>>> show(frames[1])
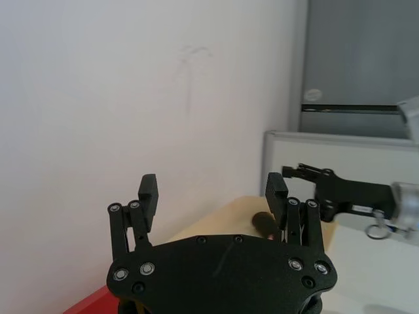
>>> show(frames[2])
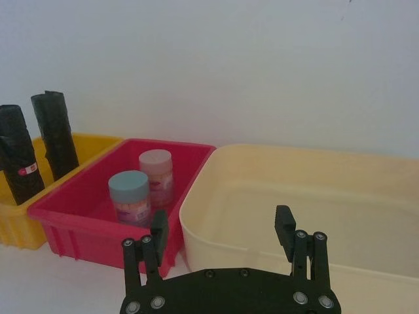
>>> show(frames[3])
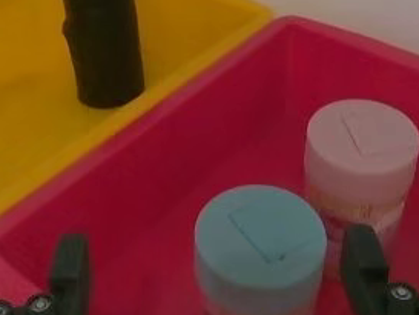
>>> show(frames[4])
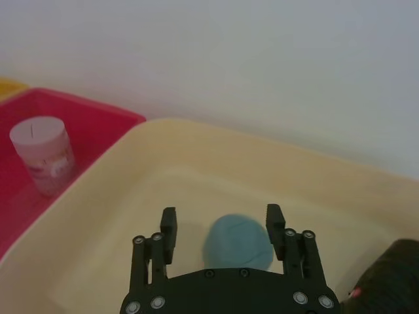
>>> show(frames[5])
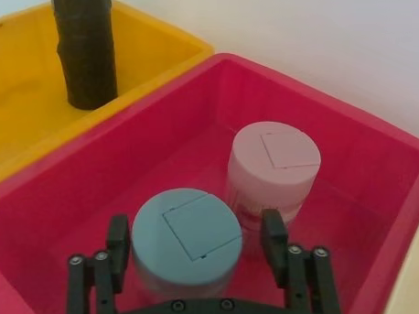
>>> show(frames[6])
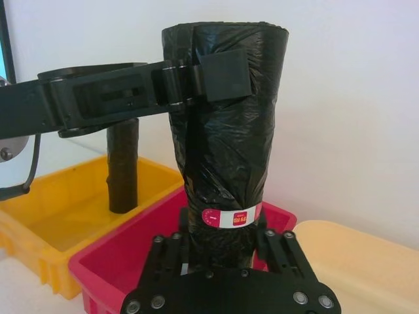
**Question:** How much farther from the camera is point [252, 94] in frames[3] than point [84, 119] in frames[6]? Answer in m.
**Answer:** 0.260 metres.

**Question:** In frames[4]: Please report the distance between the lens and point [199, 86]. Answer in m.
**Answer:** 0.357 metres.

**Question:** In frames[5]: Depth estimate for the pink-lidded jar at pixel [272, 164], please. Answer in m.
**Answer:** 0.193 metres.

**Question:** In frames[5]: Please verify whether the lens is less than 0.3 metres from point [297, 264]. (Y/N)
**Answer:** Y.

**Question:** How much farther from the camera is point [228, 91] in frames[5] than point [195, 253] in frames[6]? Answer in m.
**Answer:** 0.158 metres.

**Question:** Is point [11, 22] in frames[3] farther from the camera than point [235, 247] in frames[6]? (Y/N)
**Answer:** Y.

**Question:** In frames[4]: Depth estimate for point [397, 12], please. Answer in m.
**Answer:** 0.238 metres.

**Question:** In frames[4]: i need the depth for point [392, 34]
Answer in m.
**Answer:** 0.250 metres.

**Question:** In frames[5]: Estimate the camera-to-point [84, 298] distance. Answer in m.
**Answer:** 0.128 metres.

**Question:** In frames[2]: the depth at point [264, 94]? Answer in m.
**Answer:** 0.460 metres.

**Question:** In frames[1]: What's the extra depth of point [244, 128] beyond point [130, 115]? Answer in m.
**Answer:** 0.388 metres.

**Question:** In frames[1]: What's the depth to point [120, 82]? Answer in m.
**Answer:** 0.420 metres.

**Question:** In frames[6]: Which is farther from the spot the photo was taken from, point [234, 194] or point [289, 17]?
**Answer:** Point [289, 17].

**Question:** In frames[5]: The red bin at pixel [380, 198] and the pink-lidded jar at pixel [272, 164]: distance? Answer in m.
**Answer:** 0.114 metres.

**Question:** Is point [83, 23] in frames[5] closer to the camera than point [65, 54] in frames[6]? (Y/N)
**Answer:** Y.

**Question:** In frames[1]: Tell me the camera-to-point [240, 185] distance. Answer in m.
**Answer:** 0.860 metres.

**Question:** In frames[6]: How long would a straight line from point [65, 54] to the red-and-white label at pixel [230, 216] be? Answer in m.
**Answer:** 0.644 metres.

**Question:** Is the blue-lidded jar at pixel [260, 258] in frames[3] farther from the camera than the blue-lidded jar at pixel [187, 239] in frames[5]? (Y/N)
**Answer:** Y.

